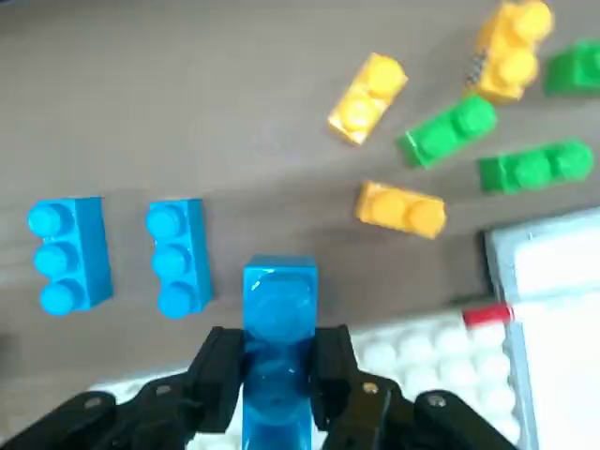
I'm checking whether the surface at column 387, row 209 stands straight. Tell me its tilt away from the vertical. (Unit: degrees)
80°
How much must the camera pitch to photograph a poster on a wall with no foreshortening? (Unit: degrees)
83°
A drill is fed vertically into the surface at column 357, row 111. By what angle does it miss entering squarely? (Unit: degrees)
4°
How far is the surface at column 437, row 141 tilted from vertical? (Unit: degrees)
83°
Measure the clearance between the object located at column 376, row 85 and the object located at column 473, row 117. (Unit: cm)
2.4 centimeters
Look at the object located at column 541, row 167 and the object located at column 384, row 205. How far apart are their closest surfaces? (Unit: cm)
5.3 centimeters
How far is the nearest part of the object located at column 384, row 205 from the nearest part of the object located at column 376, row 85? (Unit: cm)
3.0 centimeters
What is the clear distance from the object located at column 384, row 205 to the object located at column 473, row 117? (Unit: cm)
2.1 centimeters
